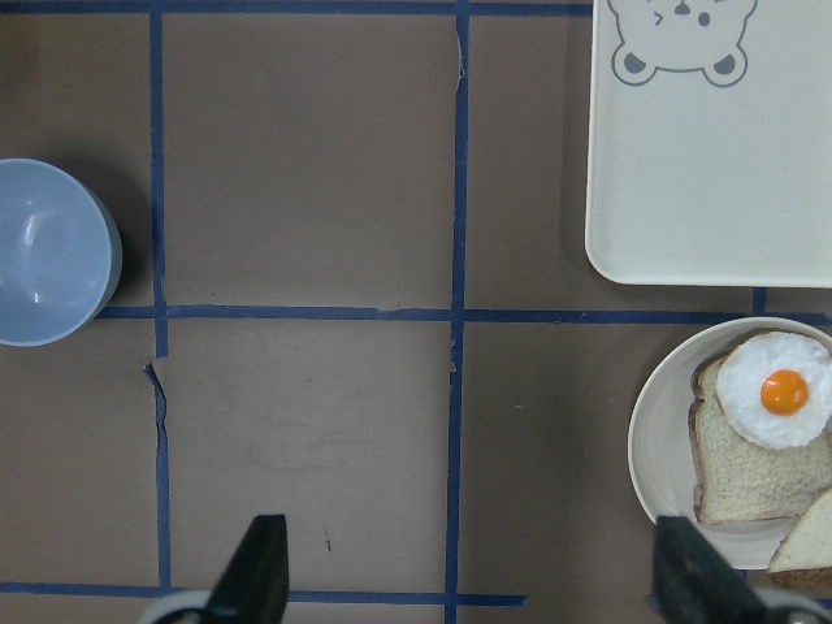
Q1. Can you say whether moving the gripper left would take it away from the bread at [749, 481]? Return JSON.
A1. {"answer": true}

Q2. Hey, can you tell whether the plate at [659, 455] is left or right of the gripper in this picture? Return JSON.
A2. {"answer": "right"}

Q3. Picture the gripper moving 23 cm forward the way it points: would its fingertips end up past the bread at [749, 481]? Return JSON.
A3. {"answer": false}

